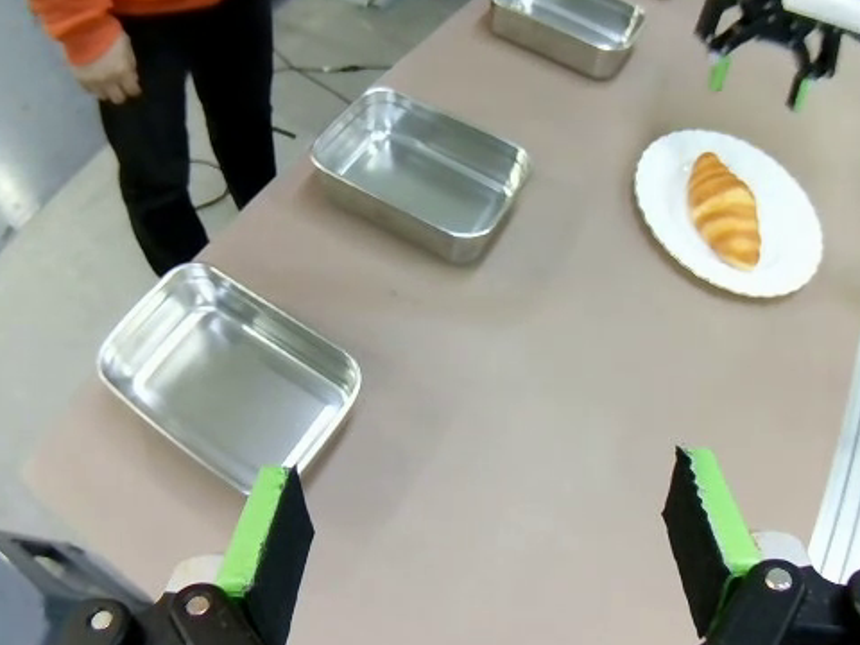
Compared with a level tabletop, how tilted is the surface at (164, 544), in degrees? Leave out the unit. 0
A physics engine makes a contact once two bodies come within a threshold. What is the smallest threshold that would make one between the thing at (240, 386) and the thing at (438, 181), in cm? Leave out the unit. 12.2
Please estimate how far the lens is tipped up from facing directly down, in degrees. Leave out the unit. 29
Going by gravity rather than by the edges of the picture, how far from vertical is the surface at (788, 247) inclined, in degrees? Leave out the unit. 81
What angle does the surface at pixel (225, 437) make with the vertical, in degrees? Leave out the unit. 89
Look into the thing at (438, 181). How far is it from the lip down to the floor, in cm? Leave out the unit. 5.1
